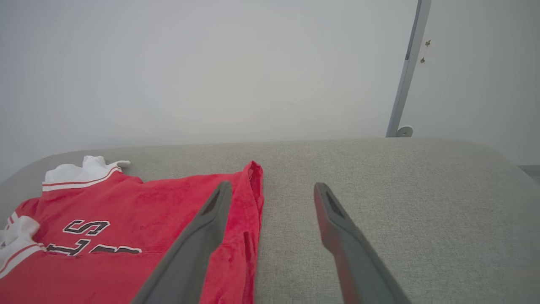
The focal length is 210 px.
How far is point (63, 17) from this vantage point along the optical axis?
1.392 ft

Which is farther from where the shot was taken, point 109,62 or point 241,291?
point 109,62

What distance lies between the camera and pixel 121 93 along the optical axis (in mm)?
548

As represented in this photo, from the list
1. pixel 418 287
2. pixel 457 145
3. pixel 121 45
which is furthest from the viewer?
pixel 121 45

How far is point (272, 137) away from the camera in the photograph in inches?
23.34

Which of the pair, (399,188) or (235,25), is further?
(235,25)

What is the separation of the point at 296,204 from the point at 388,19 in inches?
16.20

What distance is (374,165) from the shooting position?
32.7cm

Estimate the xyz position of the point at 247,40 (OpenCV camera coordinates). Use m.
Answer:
(-0.046, -0.243, 0.452)

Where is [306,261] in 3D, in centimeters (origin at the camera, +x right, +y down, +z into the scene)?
(4.0, 11.5, 22.0)

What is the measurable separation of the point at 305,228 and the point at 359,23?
41.4cm

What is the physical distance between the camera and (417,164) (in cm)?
32.4

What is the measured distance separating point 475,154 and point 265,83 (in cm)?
42.8

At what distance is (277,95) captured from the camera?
0.523 m

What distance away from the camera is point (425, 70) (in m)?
0.521

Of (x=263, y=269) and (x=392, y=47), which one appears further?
(x=392, y=47)

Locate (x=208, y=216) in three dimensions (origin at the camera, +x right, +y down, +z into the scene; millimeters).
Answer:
(-25, 26, 85)

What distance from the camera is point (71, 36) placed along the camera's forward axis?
1.494 ft

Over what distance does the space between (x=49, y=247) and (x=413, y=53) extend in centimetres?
75.6

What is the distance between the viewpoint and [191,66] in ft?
1.621

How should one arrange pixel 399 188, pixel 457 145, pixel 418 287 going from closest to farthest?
pixel 418 287
pixel 399 188
pixel 457 145

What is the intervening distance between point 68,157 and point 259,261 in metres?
0.573

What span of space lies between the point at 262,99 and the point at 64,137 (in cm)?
64.4
